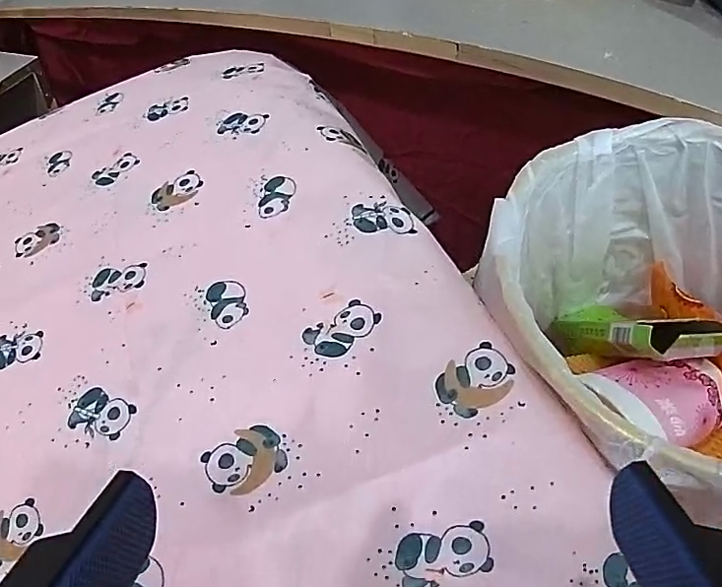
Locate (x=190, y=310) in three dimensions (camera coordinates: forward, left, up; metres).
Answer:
(0.302, 0.087, -0.009)

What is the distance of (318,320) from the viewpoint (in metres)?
0.29

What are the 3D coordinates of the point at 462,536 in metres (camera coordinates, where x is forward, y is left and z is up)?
(0.206, -0.037, -0.088)

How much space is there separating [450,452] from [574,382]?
58 mm

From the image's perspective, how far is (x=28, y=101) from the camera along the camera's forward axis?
0.71 metres

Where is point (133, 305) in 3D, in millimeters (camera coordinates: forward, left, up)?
(308, 121, -6)

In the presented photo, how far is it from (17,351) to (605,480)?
29.9 centimetres

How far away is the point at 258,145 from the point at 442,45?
0.16m

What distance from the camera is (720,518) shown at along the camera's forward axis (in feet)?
0.72

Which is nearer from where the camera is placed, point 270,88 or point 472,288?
point 472,288

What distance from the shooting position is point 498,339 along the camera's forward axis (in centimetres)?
26.2

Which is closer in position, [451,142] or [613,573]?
[613,573]

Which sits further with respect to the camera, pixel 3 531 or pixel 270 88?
pixel 270 88

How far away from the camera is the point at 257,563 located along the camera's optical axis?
0.21 meters

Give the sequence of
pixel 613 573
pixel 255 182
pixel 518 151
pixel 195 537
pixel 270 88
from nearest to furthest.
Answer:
pixel 613 573
pixel 195 537
pixel 255 182
pixel 270 88
pixel 518 151

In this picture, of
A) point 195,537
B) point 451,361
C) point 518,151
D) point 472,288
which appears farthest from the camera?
point 518,151

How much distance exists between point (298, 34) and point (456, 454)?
0.42 metres

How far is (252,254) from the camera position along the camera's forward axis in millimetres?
325

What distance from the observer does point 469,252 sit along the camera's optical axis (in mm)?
708

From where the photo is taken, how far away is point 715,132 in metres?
0.33

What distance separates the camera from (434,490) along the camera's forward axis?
22.0 cm

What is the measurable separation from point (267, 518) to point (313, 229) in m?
0.16

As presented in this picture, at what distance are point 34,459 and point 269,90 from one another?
30.6 cm
